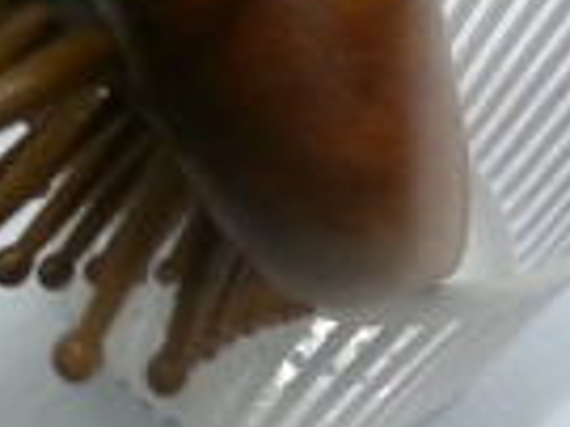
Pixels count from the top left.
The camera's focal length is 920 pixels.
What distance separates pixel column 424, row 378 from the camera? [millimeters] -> 194
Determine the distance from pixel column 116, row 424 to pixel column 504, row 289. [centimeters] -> 10.5
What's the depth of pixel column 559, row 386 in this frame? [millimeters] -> 249
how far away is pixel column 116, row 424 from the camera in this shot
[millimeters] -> 207
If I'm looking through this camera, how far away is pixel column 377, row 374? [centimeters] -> 17.6
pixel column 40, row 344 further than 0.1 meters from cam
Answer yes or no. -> Yes.
